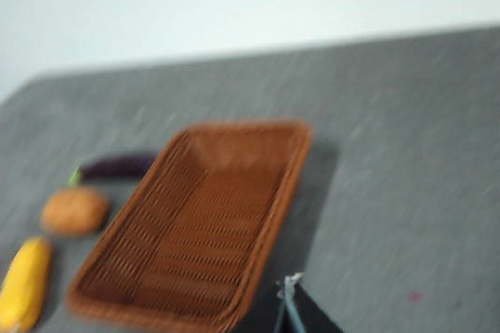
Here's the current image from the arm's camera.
Question: How far is it, along the gripper's heading, from the fingertips to the yellow corn near [21, 286]?
Answer: Still 29 centimetres.

Question: In this picture, the yellow corn near [21, 286] is left of the gripper or right?
Answer: The yellow corn near [21, 286]? left.

Question: The wicker basket near [195, 225]: left or right of the hand?
Answer: Pretty sure it's left.

Question: What distance is the wicker basket near [195, 225] from the camera at?
Answer: The camera is 50 centimetres from the wicker basket near [195, 225].

